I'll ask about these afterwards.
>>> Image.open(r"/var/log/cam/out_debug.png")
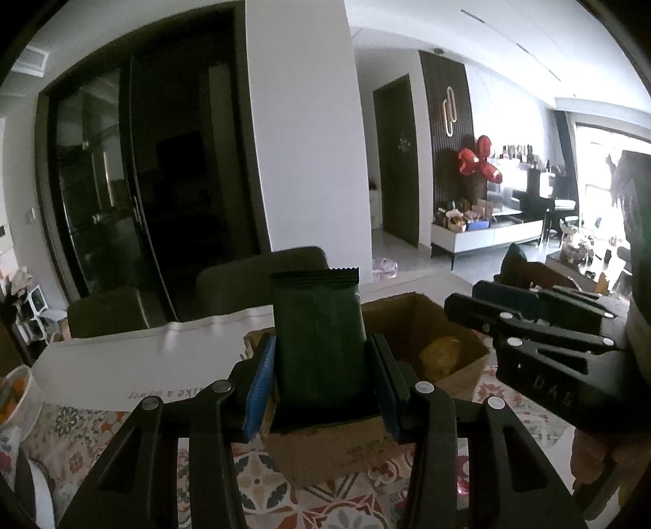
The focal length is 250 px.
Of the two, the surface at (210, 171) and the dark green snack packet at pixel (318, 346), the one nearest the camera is the dark green snack packet at pixel (318, 346).
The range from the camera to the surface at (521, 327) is 0.09 m.
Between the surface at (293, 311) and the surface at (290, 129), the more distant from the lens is the surface at (290, 129).
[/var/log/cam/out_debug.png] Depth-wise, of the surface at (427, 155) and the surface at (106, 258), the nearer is the surface at (106, 258).
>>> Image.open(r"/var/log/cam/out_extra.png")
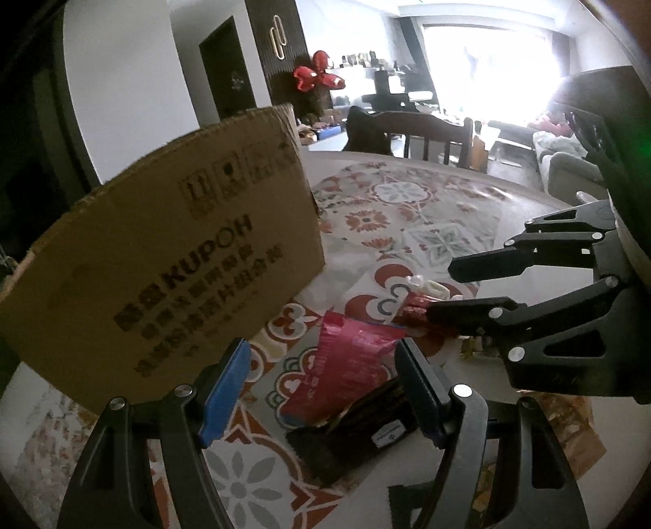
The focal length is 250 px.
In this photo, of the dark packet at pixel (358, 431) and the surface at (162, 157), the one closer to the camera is the surface at (162, 157).
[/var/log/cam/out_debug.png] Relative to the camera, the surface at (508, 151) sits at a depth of 2.23 m.
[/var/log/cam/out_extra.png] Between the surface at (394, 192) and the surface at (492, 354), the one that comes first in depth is the surface at (492, 354).
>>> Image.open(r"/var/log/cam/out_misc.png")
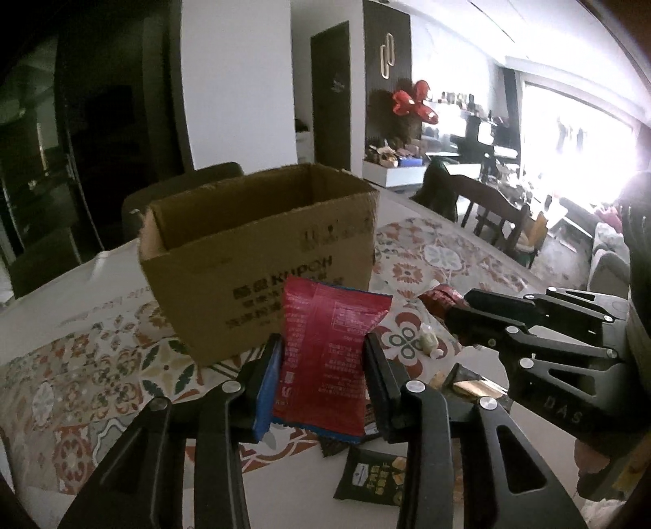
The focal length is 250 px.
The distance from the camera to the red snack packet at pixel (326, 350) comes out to 0.11 m.
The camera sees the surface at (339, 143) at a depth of 2.79 m.
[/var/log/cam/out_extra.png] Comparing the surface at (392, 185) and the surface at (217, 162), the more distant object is the surface at (392, 185).
